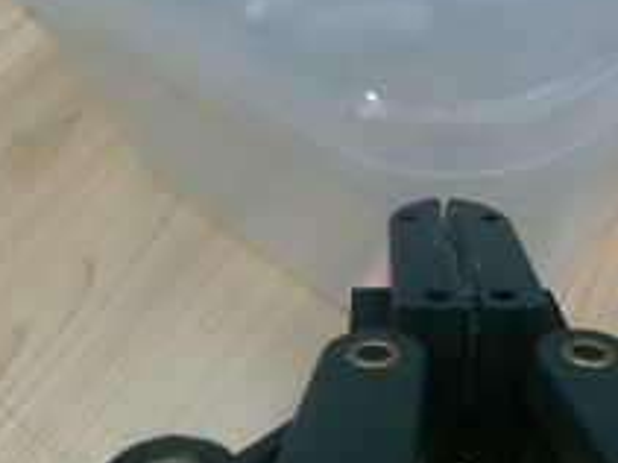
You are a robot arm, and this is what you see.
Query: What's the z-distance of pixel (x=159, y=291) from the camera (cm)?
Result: Roughly 22.9 cm from the viewpoint.
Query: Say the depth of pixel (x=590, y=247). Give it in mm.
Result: It's about 202 mm away.
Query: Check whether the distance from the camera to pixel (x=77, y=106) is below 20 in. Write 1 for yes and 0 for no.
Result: 1
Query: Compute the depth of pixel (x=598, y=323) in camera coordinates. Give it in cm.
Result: That's 18.6 cm.
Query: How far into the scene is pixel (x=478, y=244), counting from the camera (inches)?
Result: 4.1 in, roughly.
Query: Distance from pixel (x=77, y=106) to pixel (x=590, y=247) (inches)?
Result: That's roughly 8.6 in.
